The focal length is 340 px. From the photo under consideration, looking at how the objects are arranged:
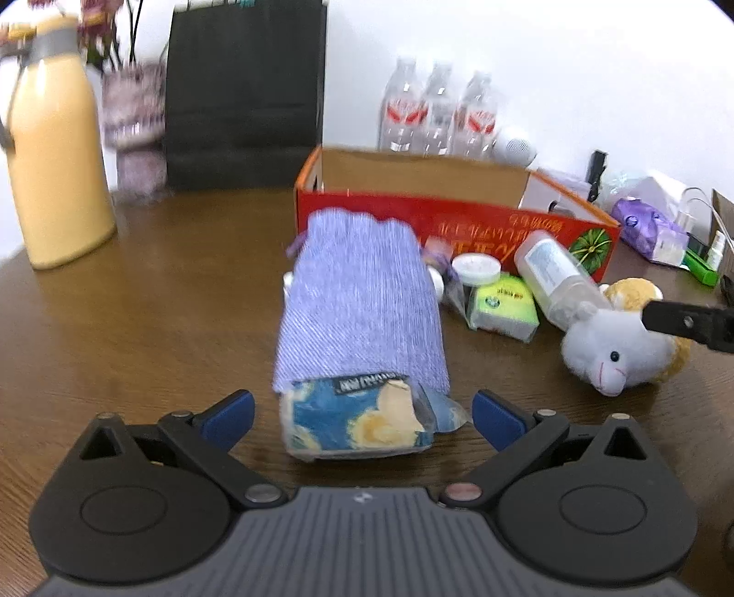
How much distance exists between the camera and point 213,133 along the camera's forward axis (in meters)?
0.45

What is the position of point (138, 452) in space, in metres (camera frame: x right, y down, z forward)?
(-0.055, 0.035, 0.064)

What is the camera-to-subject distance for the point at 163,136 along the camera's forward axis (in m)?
0.46

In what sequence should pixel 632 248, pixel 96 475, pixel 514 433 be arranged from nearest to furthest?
pixel 96 475
pixel 514 433
pixel 632 248

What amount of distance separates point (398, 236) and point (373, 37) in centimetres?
47.5

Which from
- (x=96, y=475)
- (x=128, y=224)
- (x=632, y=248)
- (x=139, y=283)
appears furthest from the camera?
(x=632, y=248)

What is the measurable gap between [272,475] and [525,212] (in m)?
0.27

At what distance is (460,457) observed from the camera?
150mm

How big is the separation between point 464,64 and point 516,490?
660mm

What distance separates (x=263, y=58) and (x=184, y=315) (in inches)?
16.30

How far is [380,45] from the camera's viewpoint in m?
0.47

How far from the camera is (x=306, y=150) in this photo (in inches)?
18.83

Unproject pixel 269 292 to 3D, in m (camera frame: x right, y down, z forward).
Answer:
(-0.073, -0.012, 0.257)

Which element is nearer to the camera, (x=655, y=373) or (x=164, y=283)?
(x=655, y=373)

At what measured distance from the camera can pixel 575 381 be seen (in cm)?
19.3

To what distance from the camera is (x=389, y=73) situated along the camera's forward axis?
50.5cm

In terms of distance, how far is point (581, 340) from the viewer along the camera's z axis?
0.17m

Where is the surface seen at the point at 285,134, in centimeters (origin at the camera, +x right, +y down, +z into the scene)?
(-12.0, -26.2, 46.2)

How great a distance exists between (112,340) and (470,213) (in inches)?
11.59

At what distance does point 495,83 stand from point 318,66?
1.093ft

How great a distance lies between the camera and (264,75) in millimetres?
410

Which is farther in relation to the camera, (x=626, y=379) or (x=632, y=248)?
(x=632, y=248)

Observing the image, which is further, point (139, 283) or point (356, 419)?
point (139, 283)
